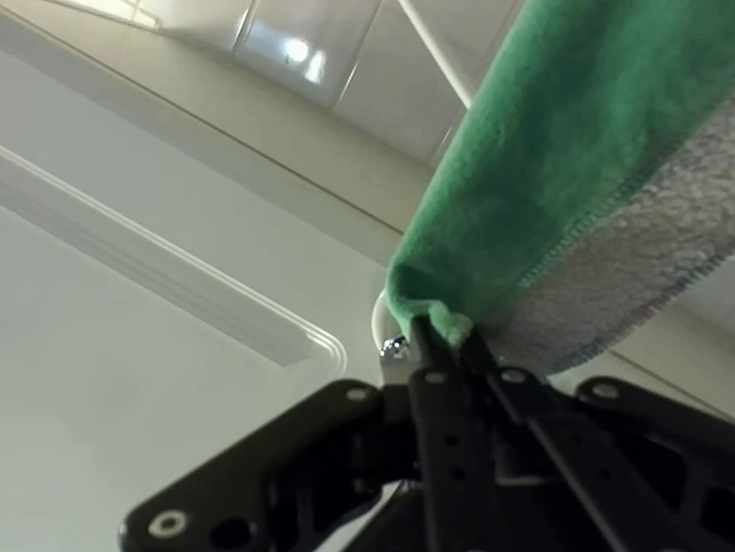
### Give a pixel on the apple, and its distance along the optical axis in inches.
Not in the image.

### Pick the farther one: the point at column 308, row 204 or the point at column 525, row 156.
The point at column 308, row 204.

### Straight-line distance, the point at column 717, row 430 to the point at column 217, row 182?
9.2 inches.

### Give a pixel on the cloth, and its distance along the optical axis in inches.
column 564, row 169, 5.7 inches

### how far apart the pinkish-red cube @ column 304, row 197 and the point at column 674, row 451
No pinkish-red cube in view.

